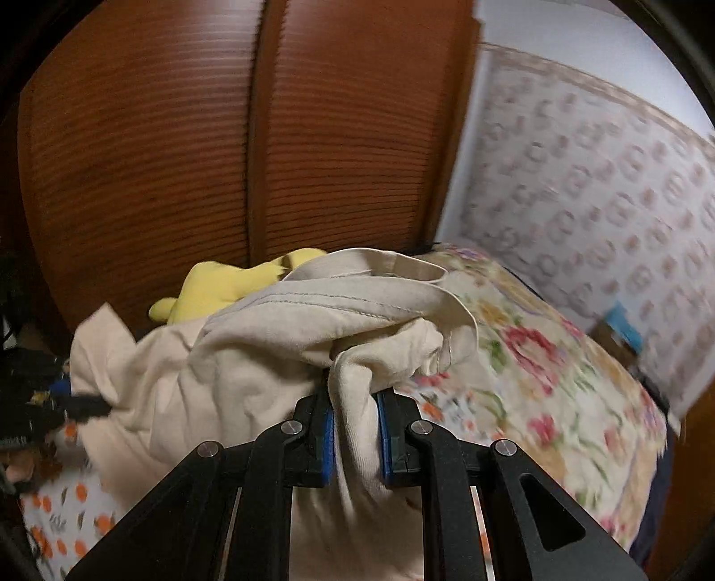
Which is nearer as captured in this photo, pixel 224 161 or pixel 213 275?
pixel 213 275

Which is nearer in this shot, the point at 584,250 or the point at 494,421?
the point at 494,421

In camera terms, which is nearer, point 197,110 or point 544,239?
point 197,110

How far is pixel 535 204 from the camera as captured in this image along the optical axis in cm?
139.1

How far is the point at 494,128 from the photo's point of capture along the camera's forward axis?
1394mm

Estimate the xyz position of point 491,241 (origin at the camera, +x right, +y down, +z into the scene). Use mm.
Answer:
(920, -426, 1722)

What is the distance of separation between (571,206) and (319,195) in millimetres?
1455

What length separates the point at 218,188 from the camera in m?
0.606

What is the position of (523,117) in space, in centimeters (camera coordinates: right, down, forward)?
(103.5, -115.9, 121.0)

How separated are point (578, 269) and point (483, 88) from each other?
52.63 inches

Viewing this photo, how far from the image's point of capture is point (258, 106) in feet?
1.677

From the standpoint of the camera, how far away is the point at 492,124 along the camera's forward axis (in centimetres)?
139.7

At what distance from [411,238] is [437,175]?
312mm

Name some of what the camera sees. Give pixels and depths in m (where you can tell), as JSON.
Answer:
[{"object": "floral quilt", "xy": [535, 358], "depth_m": 0.696}, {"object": "garment", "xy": [268, 348]}, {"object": "wooden slatted wardrobe", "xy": [179, 156], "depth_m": 0.485}]

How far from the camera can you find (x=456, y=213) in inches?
73.93

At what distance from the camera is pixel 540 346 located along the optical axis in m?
0.743

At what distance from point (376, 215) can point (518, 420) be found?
2.678 feet

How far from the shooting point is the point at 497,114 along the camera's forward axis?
4.372 feet
